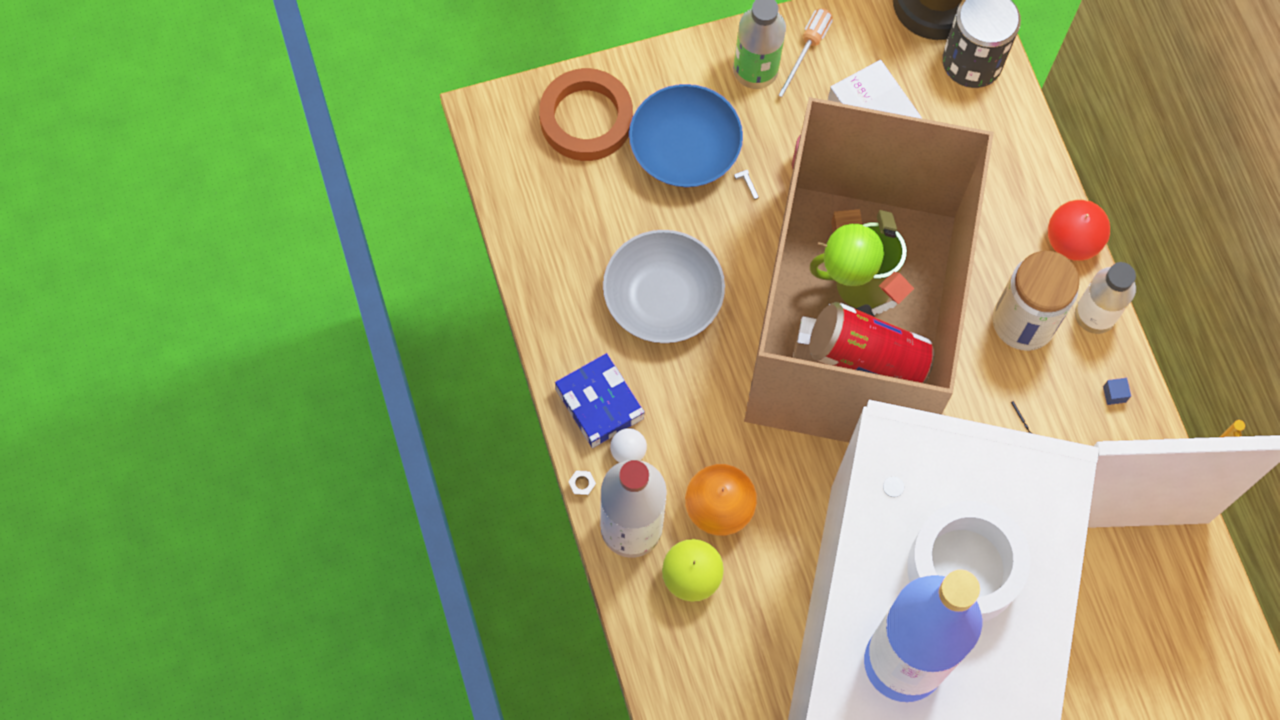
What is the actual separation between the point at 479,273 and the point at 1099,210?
3.419 ft

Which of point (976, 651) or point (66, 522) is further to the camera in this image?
point (66, 522)

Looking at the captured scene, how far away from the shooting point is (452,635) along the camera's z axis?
5.208 ft

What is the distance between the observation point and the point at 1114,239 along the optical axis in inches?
108.24

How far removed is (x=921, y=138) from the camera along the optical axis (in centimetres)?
208.4

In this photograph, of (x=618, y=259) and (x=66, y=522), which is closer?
(x=618, y=259)

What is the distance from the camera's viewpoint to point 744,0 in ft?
10.06

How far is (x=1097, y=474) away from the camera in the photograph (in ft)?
6.32

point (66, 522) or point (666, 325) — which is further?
point (66, 522)

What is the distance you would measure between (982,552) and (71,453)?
1504 mm

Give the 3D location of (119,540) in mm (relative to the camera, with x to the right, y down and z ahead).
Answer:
(-744, 258, 2752)

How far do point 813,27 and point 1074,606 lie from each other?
2.716ft

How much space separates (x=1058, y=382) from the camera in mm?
2186

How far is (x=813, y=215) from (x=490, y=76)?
92.4cm

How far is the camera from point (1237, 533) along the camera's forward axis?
2612 millimetres

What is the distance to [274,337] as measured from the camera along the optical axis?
2.86m

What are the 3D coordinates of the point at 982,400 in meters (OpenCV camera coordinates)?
(0.387, 0.046, 2.177)
